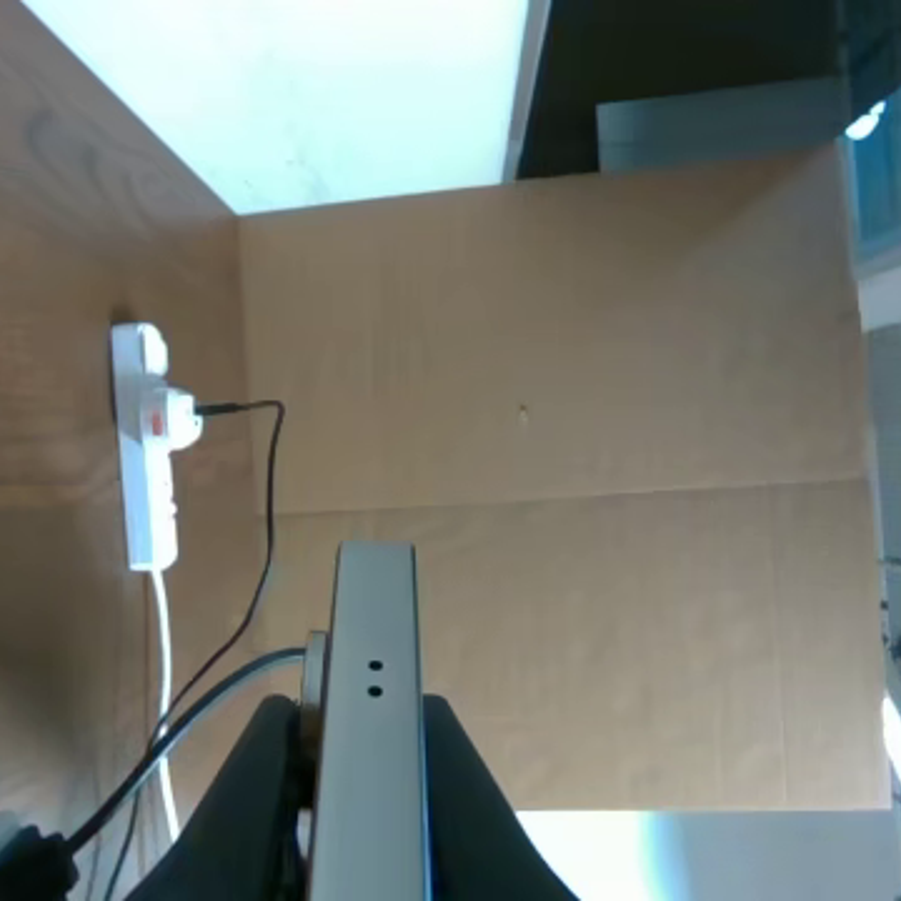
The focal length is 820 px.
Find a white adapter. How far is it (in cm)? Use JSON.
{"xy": [156, 409], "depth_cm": 65.4}
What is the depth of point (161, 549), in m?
0.69
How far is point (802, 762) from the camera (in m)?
0.97
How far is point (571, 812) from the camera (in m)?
1.01
